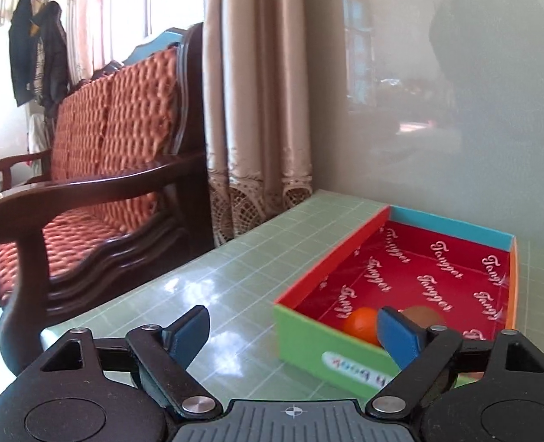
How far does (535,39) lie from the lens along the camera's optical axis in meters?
0.312

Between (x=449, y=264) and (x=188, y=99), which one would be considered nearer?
(x=449, y=264)

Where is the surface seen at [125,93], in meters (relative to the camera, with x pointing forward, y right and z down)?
(0.874, -0.455, -0.393)

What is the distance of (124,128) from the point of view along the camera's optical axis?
0.866m

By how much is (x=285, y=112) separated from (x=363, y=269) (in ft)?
1.195

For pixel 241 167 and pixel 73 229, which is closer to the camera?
pixel 241 167

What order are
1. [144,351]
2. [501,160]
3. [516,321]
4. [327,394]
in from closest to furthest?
[144,351]
[327,394]
[516,321]
[501,160]

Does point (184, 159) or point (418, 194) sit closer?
point (418, 194)

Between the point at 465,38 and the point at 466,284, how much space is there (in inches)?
15.41

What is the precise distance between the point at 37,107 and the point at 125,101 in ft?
4.782

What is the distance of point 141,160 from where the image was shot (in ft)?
2.545

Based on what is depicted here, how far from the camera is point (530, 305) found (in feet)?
0.855

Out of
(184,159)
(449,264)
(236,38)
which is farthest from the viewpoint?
(184,159)

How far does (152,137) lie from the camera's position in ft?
2.427

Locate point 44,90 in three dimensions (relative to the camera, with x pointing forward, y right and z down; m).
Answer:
(1.479, -1.383, -0.792)

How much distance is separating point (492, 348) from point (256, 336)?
0.727 feet

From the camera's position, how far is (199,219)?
2.413 ft

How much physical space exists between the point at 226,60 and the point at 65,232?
2.411 ft

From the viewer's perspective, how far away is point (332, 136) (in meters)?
0.632

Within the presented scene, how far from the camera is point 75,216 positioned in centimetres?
105.5

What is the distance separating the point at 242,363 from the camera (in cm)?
24.3

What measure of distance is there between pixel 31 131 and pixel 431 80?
225.7 cm

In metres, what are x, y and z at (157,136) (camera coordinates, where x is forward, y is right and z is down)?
(0.729, -0.278, -0.205)
